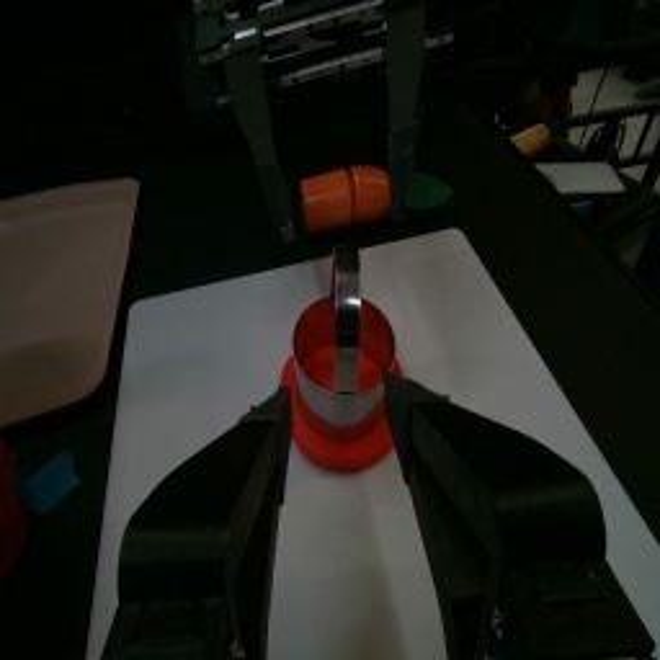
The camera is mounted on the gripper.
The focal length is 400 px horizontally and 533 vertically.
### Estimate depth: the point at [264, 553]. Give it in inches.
The camera is 4.2 in from the point at [264, 553].

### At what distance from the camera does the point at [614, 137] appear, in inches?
I'd estimate 26.1 in.

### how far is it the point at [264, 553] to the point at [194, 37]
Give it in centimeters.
My estimate is 43.8 cm.

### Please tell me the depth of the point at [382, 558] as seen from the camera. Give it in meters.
The camera is 0.196 m from the point at [382, 558].

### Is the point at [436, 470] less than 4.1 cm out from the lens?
No

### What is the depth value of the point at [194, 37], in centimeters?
I'd say 42.0 cm.

